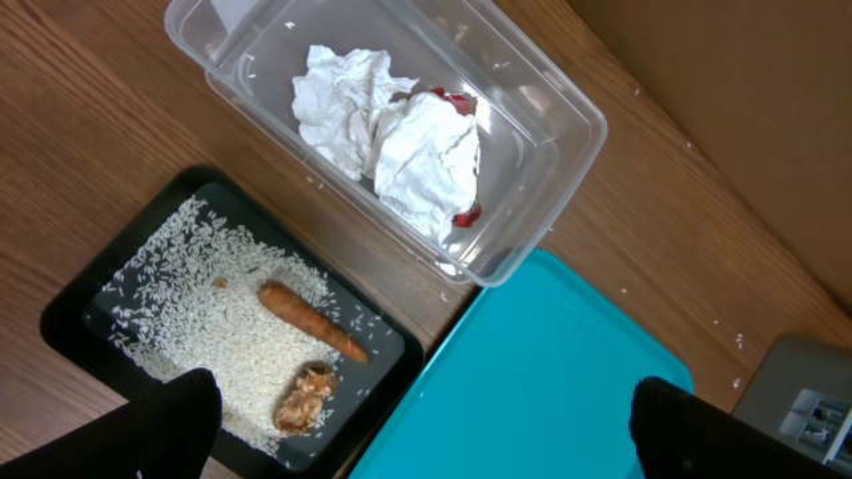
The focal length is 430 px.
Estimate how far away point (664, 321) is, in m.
0.519
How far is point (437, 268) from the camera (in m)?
0.445
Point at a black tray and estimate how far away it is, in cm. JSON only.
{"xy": [77, 318], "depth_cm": 36.3}
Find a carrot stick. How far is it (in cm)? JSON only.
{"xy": [282, 301], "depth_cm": 38.4}
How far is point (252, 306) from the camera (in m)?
0.398
